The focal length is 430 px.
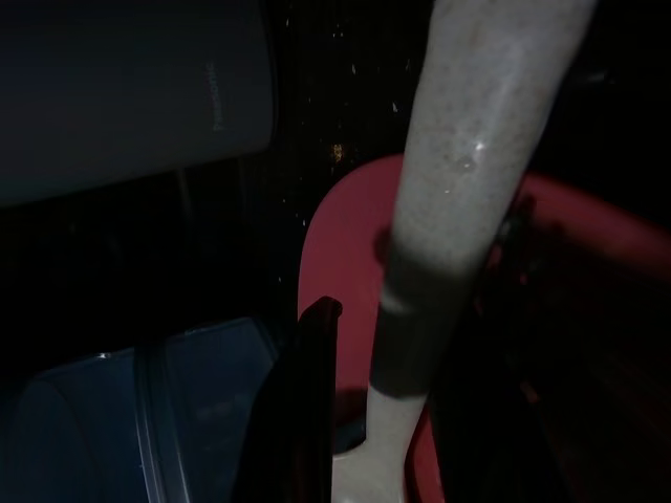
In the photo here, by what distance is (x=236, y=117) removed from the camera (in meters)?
0.232

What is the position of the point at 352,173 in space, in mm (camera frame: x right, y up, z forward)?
(4, 25, 138)

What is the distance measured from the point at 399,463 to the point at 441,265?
0.249 feet

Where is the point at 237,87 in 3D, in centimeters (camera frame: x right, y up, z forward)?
(-5.1, 8.2, 21.4)

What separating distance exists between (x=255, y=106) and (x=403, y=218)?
180mm

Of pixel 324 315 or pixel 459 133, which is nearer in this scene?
pixel 459 133

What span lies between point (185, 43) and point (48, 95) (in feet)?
0.200

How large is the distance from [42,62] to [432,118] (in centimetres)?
17.8

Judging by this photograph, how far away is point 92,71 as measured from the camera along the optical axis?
179 millimetres

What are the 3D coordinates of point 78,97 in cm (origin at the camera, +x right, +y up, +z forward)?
(-11.3, 6.6, 18.4)

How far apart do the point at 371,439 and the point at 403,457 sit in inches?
0.39

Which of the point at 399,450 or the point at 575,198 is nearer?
the point at 575,198

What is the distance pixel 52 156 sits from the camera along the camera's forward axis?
0.665ft

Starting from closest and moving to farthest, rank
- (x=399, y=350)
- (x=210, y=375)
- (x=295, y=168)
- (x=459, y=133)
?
(x=459, y=133) < (x=399, y=350) < (x=295, y=168) < (x=210, y=375)

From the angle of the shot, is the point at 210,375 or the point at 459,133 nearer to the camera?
the point at 459,133

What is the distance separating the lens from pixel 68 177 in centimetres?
22.0

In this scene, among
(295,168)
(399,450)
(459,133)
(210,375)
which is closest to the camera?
(459,133)

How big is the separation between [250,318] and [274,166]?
13.1cm

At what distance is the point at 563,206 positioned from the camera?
73mm

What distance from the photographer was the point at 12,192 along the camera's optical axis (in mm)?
215

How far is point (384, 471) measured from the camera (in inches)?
4.92

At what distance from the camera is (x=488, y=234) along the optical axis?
68 millimetres

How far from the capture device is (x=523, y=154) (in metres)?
0.062
